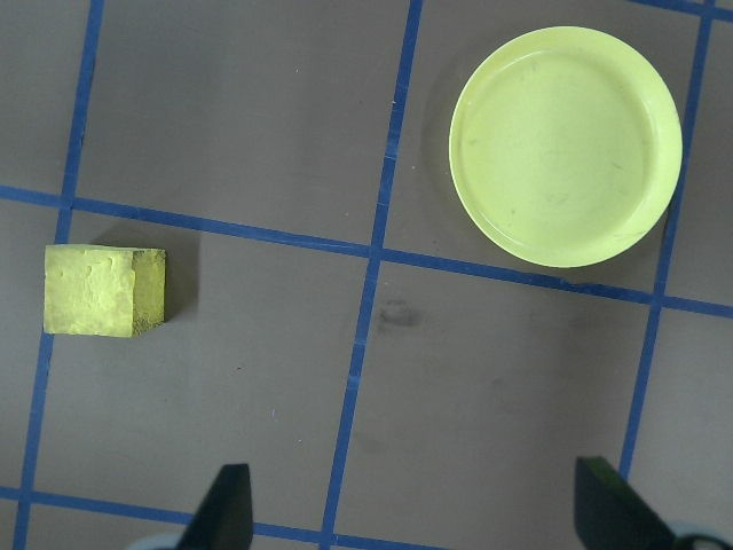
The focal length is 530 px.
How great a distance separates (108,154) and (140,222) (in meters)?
0.06

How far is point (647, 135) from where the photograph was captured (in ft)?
1.39

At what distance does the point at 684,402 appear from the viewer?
44.4 cm

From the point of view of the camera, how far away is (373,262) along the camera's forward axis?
1.396 feet

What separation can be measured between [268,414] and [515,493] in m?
0.22

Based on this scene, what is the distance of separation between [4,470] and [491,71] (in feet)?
1.64

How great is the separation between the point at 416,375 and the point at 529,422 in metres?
0.10

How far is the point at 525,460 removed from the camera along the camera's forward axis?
441mm

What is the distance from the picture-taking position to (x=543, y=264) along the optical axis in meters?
0.41

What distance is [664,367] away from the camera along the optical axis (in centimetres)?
44.2

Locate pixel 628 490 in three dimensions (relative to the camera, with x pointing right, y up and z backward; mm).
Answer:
(61, -51, -125)

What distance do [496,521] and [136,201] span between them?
39.2 cm

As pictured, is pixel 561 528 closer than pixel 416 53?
No

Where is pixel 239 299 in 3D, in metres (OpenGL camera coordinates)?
(-0.105, -0.020, -0.422)

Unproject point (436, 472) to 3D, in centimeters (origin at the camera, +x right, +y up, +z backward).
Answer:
(5.4, -16.4, -43.8)

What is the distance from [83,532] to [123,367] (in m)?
0.14

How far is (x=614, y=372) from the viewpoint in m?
0.44

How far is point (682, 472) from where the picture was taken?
44.8 cm

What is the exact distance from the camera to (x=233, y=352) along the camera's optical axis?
1.392 feet
